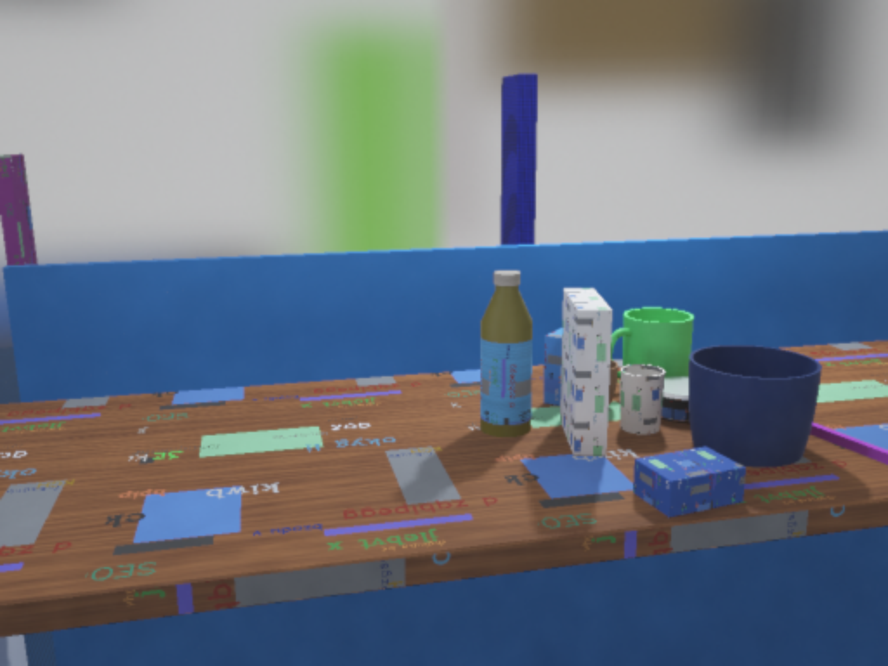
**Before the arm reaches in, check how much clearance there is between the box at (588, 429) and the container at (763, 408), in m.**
0.092

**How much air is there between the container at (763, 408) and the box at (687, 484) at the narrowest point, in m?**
0.049

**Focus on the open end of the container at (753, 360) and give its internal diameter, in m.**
0.127

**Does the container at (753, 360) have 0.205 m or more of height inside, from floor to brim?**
No.

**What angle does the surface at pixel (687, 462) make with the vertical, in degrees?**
90

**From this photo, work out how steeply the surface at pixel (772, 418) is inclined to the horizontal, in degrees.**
86

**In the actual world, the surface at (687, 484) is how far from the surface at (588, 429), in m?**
0.155

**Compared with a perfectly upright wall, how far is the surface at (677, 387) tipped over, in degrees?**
88

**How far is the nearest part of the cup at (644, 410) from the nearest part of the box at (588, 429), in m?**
0.030

